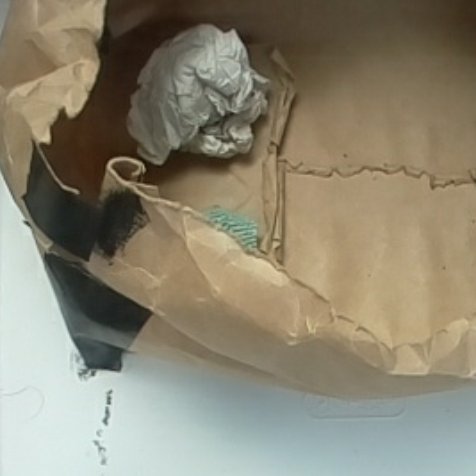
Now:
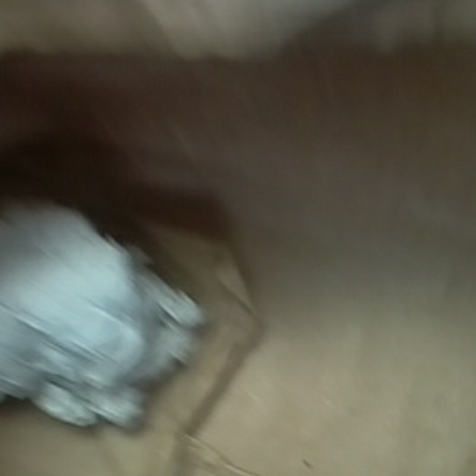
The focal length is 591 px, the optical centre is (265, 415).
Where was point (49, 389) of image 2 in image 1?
[204, 138]
